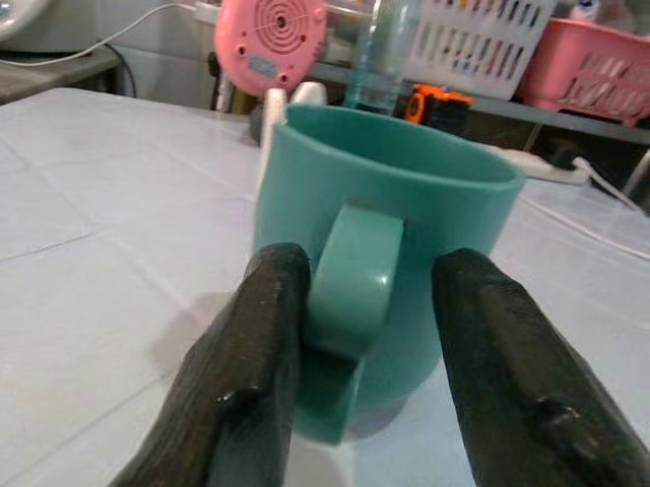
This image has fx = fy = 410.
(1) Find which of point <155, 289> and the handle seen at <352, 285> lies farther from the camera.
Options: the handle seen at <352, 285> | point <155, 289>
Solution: point <155, 289>
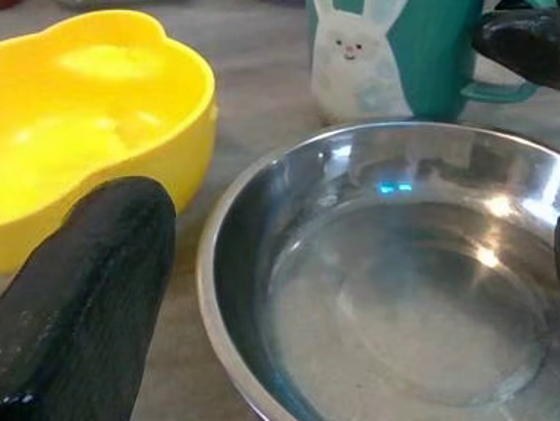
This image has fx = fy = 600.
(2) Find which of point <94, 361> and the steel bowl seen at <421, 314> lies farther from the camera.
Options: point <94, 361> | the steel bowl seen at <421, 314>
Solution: the steel bowl seen at <421, 314>
